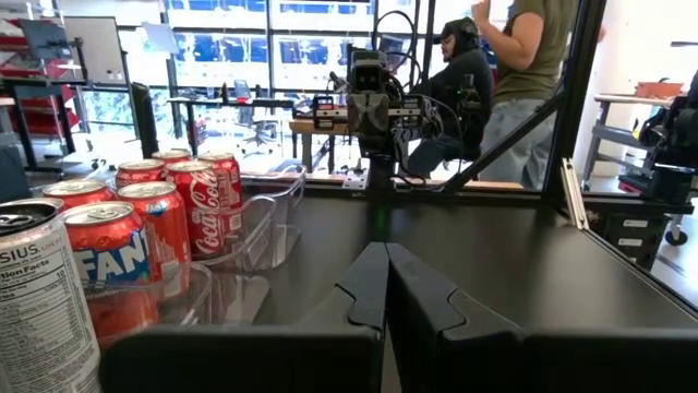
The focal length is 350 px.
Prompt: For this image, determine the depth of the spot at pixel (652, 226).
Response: 72 cm

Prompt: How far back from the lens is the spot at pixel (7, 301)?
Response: 19 cm

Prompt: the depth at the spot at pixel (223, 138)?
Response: 385 cm

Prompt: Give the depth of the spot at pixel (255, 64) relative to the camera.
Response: 368 cm

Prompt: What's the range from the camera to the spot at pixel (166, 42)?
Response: 361 cm

